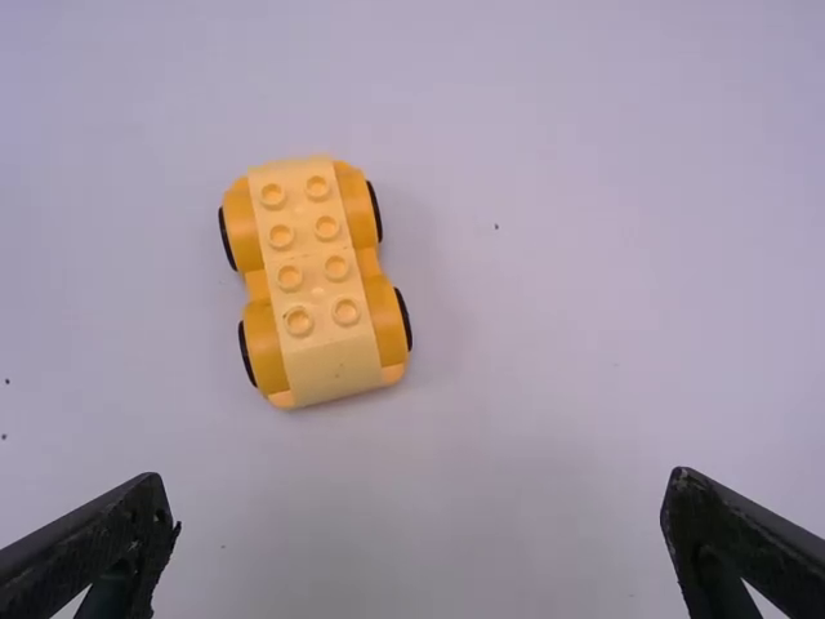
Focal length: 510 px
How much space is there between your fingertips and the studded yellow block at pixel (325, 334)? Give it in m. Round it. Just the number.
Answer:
0.08
